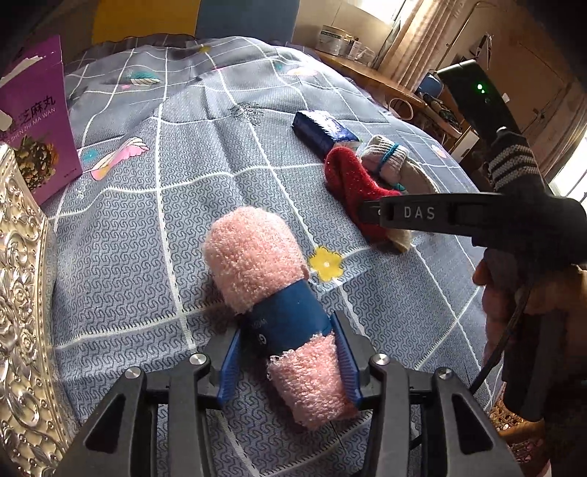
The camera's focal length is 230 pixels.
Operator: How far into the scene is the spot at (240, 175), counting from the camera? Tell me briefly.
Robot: Somewhere near 7.2 inches.
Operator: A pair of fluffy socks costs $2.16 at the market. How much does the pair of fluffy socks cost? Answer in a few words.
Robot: $2.16.
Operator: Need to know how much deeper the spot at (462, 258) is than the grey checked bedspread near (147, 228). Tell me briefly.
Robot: Approximately 3.5 inches.
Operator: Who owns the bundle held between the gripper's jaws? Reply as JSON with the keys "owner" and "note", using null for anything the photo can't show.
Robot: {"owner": null, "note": "The photo does not show who owns it."}
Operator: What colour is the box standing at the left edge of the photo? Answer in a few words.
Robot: Purple.
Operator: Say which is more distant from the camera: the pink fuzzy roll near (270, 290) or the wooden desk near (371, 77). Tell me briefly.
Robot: It would be the wooden desk.
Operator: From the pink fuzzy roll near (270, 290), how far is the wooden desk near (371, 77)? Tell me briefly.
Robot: Just about 36.0 inches.
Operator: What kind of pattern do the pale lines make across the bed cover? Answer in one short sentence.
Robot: The pale lines cross to form a large checked grid.
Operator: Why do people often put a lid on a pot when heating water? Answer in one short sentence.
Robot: The lid keeps heat in, so the water boils sooner.
